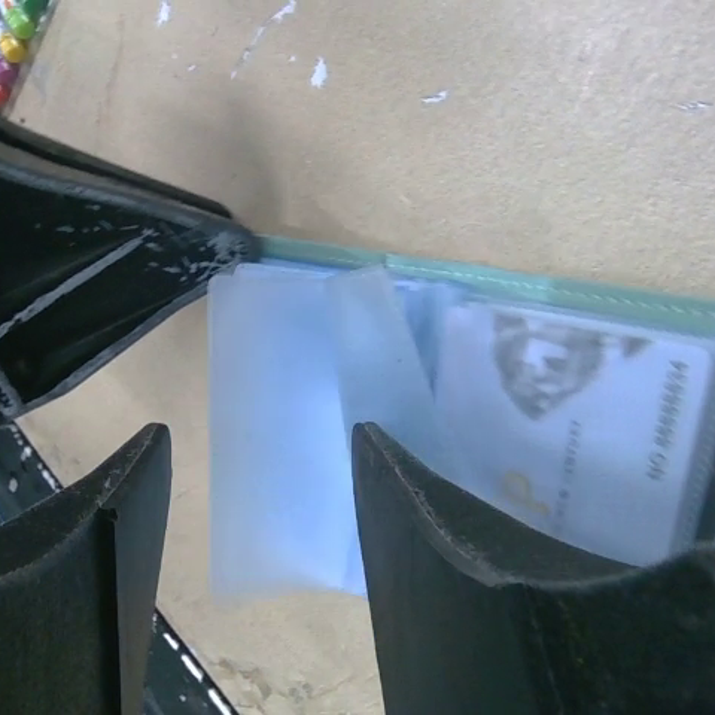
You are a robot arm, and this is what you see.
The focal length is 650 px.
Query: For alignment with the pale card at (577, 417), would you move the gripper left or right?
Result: Right.
